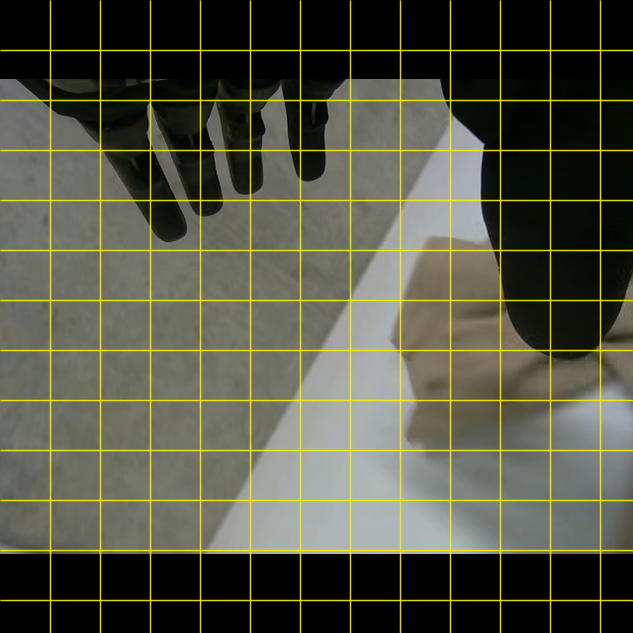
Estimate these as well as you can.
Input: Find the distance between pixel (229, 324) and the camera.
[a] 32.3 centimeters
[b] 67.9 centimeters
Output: b
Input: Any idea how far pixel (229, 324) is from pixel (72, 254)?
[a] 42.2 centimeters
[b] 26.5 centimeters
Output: b
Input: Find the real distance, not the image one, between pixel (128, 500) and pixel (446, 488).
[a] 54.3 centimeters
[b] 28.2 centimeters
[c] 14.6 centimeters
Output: a
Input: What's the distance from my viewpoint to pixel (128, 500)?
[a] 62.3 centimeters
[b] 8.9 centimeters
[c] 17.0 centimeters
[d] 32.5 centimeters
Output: a
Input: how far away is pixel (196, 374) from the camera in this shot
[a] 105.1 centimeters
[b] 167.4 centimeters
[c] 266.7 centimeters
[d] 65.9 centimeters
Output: d
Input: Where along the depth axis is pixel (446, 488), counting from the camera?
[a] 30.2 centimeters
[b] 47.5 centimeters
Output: a
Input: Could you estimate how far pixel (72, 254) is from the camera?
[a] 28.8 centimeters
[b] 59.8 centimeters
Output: b
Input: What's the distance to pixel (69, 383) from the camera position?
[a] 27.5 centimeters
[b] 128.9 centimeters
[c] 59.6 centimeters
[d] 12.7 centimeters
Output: c
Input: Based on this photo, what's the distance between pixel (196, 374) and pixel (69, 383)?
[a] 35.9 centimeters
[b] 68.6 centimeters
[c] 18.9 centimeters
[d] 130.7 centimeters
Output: c
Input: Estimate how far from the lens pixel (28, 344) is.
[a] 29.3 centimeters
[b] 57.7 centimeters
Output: b
